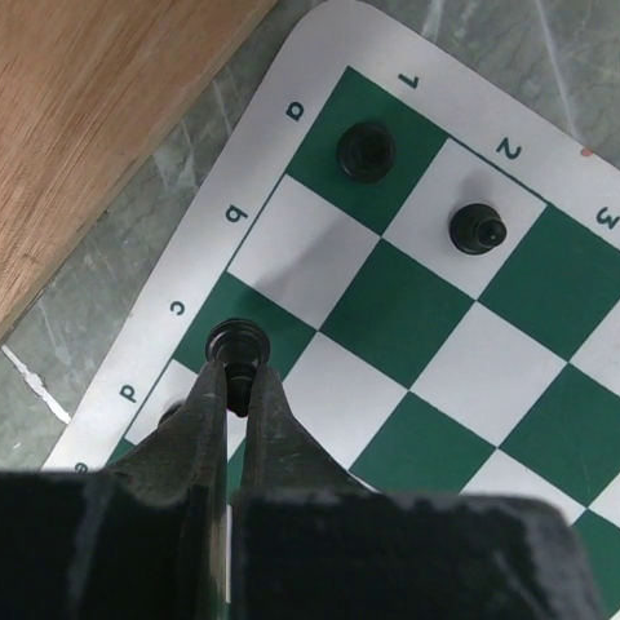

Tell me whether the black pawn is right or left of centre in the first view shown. right
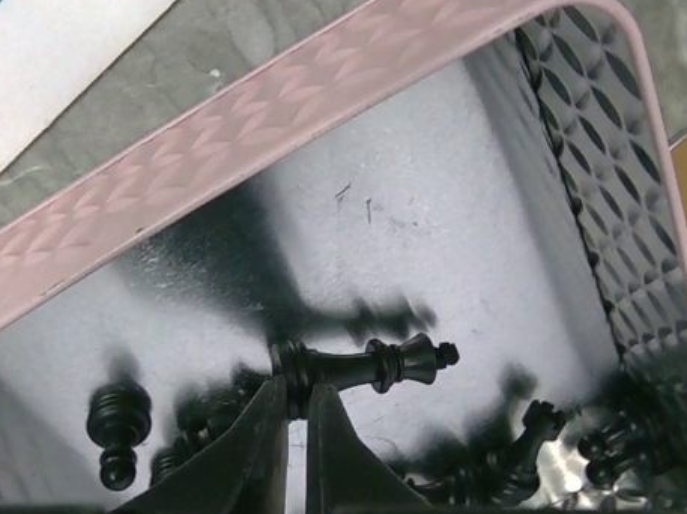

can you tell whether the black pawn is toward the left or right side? left
